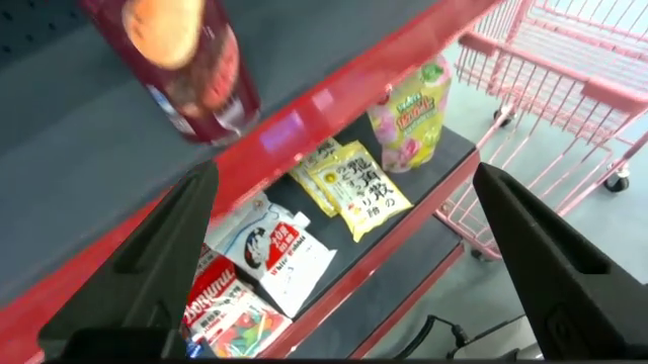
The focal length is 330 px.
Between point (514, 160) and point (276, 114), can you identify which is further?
point (514, 160)

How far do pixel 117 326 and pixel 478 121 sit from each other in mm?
1490

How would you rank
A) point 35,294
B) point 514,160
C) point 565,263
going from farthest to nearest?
point 514,160, point 35,294, point 565,263

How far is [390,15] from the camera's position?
29.0 cm

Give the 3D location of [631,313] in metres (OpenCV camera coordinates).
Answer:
(0.066, 0.027, 0.072)

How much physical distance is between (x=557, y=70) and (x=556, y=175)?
2.543 feet

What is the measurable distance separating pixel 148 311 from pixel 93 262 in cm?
16.9

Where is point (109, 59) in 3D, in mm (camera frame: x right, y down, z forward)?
(-217, -135, 344)

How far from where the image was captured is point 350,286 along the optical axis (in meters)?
0.620

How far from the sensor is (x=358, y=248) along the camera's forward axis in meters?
0.623

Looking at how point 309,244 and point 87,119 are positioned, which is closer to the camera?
point 87,119

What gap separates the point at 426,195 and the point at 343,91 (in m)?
0.454

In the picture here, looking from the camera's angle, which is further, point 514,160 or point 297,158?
point 514,160

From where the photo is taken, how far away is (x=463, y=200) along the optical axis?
3.611 ft

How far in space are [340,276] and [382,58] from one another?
41.7 cm

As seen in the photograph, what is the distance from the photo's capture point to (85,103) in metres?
0.305

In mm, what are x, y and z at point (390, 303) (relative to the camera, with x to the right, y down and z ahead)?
(194, 323, 947)

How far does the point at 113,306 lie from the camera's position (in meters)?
0.072

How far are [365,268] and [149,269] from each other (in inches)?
22.53

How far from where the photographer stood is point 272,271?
1.938 ft

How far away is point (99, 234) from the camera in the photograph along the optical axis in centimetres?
21.4

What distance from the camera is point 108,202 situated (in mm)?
226

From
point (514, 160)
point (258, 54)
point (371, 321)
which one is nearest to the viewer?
point (258, 54)
